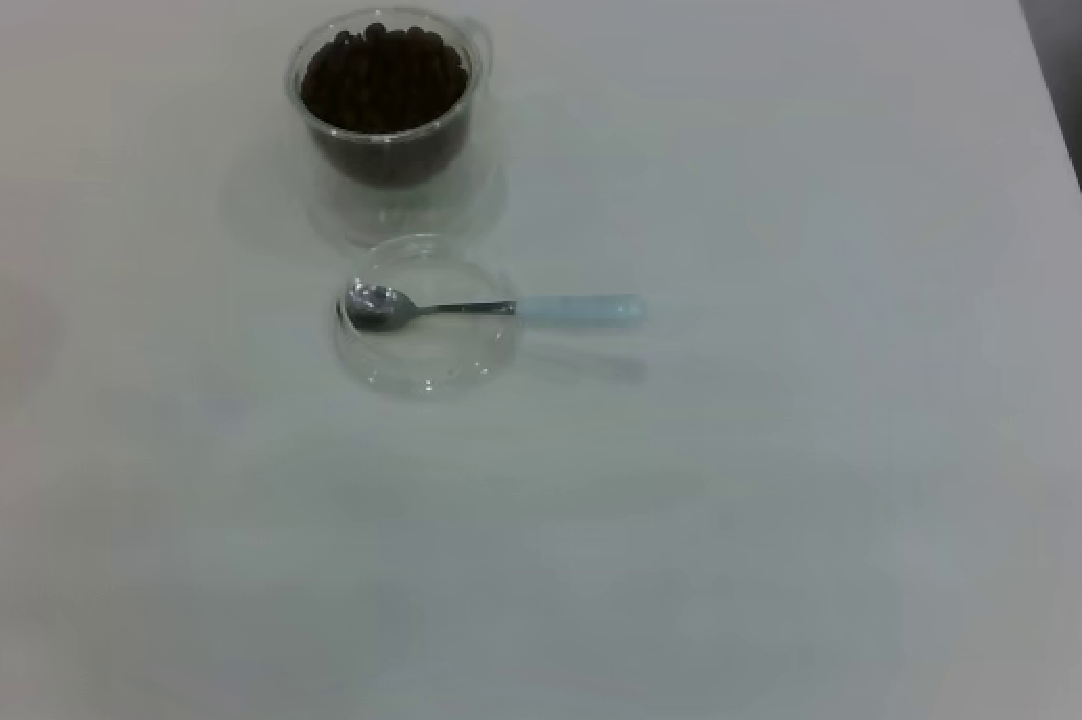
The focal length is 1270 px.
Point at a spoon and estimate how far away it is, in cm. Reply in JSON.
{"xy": [374, 307], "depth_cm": 59.3}
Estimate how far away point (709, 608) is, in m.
0.51
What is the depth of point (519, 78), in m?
0.67
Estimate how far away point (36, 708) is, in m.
0.50
